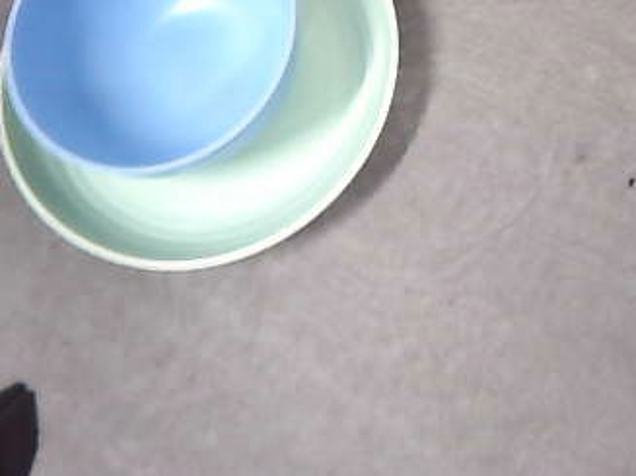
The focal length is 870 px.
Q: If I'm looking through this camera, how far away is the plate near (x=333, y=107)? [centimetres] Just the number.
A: 41.5
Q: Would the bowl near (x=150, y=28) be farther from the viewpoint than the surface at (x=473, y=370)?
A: yes
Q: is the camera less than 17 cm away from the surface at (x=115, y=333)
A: no
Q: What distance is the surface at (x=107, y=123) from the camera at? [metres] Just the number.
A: 0.426
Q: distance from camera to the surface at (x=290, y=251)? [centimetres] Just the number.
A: 41.2
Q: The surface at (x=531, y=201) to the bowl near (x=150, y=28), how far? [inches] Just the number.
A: 8.2
